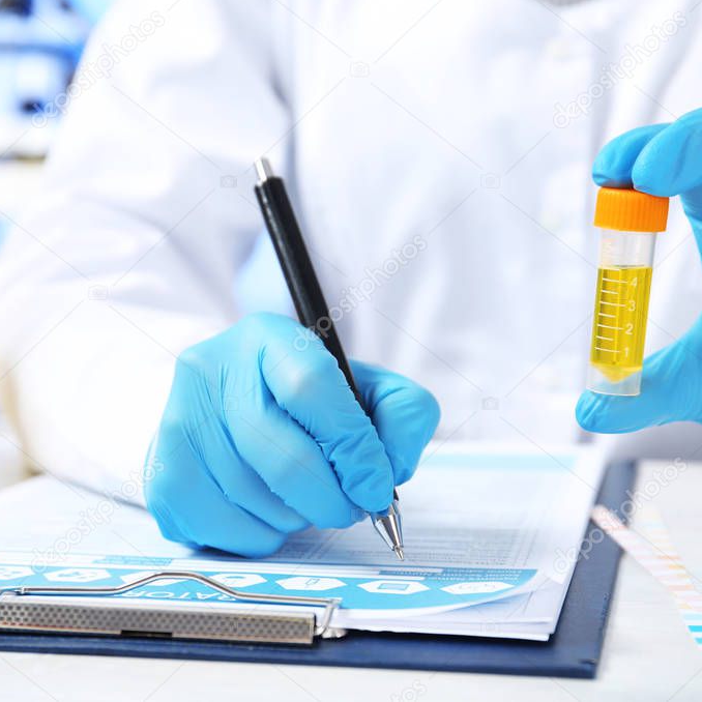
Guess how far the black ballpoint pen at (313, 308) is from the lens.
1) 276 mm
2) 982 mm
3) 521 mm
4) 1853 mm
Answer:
3) 521 mm
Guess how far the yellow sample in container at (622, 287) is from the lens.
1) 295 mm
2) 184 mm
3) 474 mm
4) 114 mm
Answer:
3) 474 mm
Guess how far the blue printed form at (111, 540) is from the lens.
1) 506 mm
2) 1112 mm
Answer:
1) 506 mm
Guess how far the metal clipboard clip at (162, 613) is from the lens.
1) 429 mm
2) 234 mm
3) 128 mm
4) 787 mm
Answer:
1) 429 mm
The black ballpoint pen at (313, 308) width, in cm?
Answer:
1.0 cm
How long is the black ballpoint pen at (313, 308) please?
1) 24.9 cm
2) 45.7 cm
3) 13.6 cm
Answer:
3) 13.6 cm
